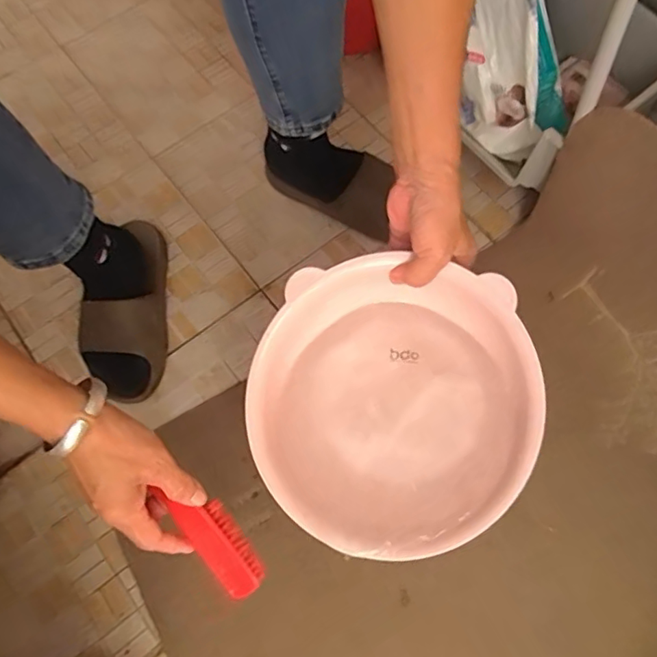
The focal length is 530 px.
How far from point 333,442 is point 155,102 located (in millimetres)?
620

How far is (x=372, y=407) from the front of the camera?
1.764ft

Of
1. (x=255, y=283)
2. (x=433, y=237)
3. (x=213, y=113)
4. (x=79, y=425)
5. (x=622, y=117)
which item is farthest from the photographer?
(x=213, y=113)

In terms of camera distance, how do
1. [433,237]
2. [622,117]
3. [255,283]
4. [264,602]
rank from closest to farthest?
[433,237]
[622,117]
[264,602]
[255,283]

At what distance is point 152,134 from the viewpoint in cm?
85.6

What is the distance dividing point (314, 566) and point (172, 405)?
26.4cm

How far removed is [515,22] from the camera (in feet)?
1.93

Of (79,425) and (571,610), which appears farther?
(571,610)

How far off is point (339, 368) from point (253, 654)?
337 millimetres

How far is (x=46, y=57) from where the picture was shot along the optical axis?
0.91 meters

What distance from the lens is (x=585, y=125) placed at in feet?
1.83

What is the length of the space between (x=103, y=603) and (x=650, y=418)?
2.214ft

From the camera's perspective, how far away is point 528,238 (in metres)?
0.69

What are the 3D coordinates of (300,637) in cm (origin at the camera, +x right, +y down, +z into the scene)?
(-3.2, 35.0, 56.7)

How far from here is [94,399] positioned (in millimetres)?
402

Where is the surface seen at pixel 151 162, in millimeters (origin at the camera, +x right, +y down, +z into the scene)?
(-250, -232, 836)

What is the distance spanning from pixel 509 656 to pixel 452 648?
62 millimetres

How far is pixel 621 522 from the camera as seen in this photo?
1.813 feet

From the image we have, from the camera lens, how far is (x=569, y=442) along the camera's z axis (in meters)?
0.60

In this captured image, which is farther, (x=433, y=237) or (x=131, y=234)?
(x=131, y=234)

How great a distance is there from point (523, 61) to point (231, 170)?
0.42 metres

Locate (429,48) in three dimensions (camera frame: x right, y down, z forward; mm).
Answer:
(72, -192, 386)

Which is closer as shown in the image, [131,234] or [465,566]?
[465,566]
